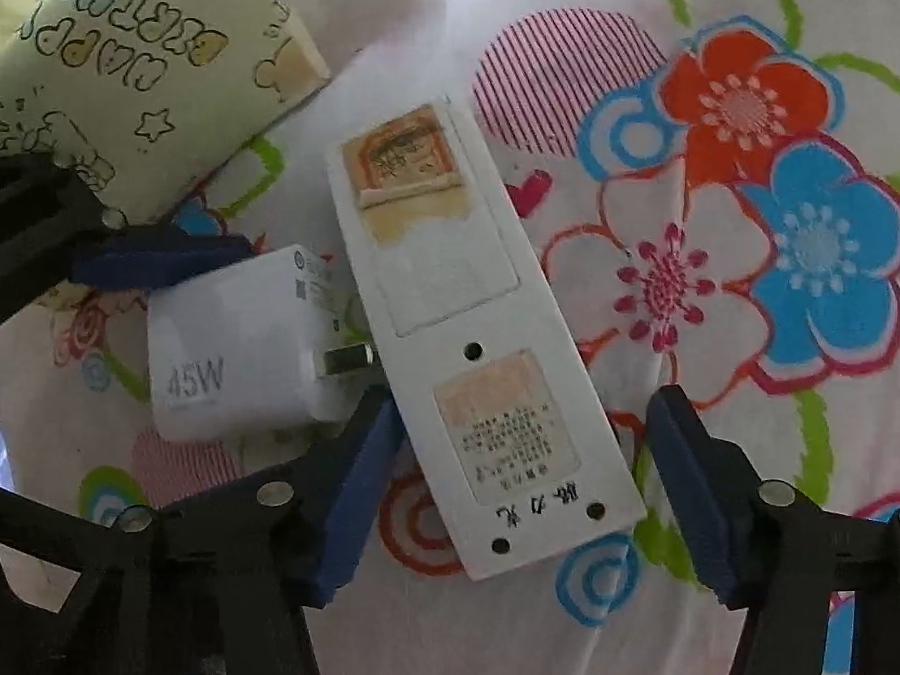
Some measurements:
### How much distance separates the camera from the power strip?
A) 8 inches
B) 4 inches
B

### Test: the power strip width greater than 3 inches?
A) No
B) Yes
A

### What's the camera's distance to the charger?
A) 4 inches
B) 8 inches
A

